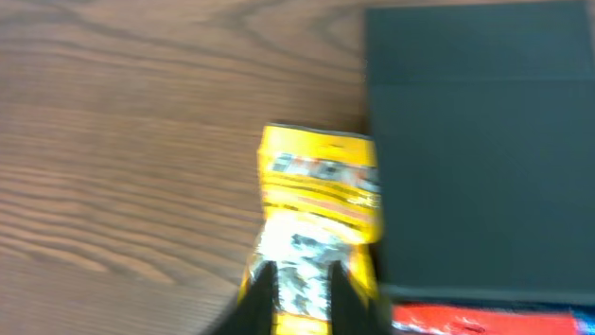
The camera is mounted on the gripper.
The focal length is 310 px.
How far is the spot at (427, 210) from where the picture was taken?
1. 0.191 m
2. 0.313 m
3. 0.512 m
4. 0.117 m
1
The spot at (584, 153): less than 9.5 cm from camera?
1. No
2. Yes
1
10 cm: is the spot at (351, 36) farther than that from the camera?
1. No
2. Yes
2
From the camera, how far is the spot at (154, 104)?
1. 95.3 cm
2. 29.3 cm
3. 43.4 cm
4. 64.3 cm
2
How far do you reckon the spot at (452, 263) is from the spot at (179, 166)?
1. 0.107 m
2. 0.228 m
2
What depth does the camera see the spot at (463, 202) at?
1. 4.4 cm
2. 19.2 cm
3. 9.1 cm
2
